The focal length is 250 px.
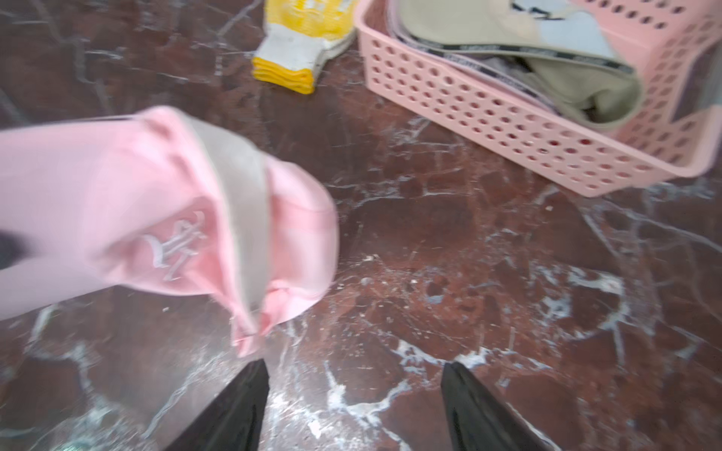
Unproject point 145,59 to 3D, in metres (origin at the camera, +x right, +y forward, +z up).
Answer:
(-0.276, 0.338, 0.209)

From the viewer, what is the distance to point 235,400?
7.3 cm

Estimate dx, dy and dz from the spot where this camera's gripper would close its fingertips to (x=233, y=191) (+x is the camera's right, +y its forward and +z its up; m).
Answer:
(-0.053, 0.017, 0.065)

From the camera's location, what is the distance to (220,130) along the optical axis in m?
0.116

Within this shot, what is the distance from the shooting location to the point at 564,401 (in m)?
0.234

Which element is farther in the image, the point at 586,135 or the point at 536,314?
the point at 536,314

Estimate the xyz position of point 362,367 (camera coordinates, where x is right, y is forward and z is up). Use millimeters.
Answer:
(10, 251, -129)

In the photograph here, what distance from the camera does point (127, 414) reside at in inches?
10.09

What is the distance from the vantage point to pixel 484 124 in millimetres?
250

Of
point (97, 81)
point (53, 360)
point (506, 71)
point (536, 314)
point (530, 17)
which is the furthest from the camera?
point (97, 81)

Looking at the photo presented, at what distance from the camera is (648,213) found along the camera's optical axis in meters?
0.260

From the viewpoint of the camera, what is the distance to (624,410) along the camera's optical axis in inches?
9.05

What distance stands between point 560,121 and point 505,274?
136mm

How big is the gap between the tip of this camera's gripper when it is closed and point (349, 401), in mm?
185

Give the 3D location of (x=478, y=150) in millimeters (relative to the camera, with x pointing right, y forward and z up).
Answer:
(141, 284, 80)

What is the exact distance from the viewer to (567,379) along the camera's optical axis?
0.237m

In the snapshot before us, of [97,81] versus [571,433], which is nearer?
[571,433]

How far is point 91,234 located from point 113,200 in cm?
1.9

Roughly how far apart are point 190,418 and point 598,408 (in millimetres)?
386

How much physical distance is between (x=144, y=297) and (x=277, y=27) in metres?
0.330

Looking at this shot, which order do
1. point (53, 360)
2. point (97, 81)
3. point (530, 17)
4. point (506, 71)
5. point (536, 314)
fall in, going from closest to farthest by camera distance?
point (506, 71)
point (530, 17)
point (536, 314)
point (53, 360)
point (97, 81)

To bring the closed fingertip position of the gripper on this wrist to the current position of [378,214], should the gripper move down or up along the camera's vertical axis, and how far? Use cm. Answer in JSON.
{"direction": "up", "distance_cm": 6.3}

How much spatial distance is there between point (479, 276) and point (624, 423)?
167 mm

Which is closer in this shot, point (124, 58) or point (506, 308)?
point (506, 308)

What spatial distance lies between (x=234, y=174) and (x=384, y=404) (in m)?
0.238

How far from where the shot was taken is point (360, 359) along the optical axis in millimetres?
252

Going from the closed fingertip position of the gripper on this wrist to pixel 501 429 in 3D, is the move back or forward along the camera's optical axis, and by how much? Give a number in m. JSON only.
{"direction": "back", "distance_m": 0.033}
